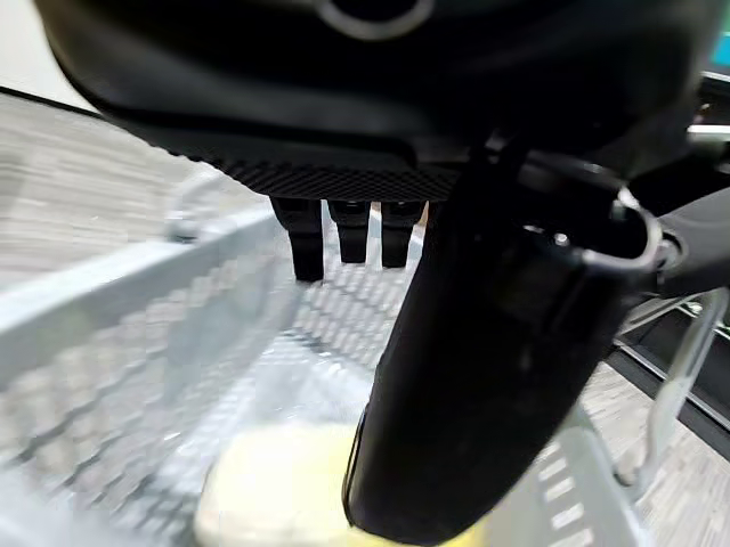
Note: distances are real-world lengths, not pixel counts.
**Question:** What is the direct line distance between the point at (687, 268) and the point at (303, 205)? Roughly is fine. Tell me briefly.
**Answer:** Estimated: 243 mm.

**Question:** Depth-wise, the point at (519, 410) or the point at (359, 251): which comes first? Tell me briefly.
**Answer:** The closer one is the point at (519, 410).

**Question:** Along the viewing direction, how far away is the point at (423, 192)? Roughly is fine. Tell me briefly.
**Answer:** Maybe 74 mm.

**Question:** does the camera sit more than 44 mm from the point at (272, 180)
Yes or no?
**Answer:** yes

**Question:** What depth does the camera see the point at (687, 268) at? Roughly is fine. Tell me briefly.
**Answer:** Somewhere near 221 mm.

